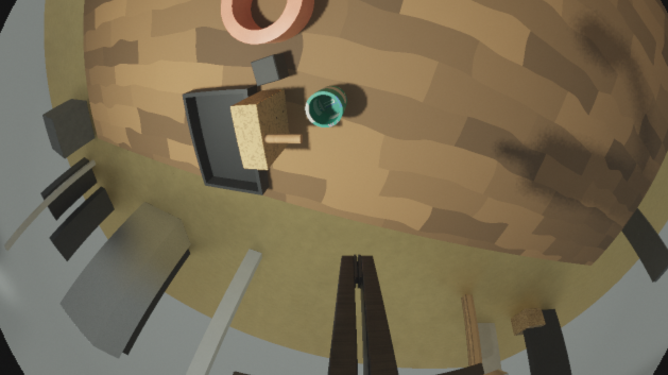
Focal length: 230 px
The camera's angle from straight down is 37 degrees.
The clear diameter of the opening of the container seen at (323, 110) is 4cm.
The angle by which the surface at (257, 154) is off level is 0 degrees.
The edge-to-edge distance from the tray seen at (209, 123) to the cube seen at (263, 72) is 2cm.
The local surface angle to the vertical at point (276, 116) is 0 degrees.
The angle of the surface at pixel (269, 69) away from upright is 90 degrees.
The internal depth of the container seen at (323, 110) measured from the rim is 4cm.
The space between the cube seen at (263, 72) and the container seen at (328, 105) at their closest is 5cm.
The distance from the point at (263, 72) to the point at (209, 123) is 16cm.
